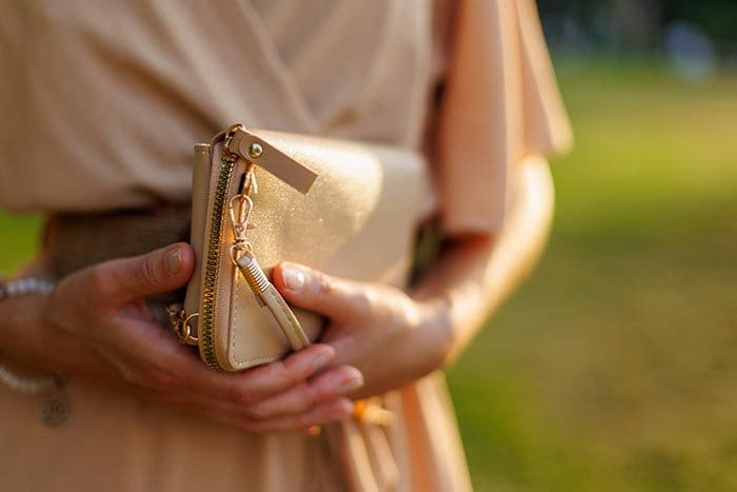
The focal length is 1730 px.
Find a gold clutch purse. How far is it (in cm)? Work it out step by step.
Location: (292, 227)
Opposite edges: (174, 326), (397, 149)
Span in the image = √((397 - 174)² + (326 - 149)²) = 285 px
True span ≈ 14.3 cm
Depth = focal length × true span / span in the image = 1730 × 14.3 / 285 = 86.8 cm
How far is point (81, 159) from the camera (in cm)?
94.0
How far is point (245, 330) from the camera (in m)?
0.855
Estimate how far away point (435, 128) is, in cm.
114.5
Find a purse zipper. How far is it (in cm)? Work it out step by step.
Location: (214, 257)
Opposite edges: (205, 362), (231, 129)
Span in the image = √((231 - 205)² + (362 - 129)²) = 234 px
True span ≈ 11.4 cm
Depth = focal length × true span / span in the image = 1730 × 11.4 / 234 = 84.3 cm
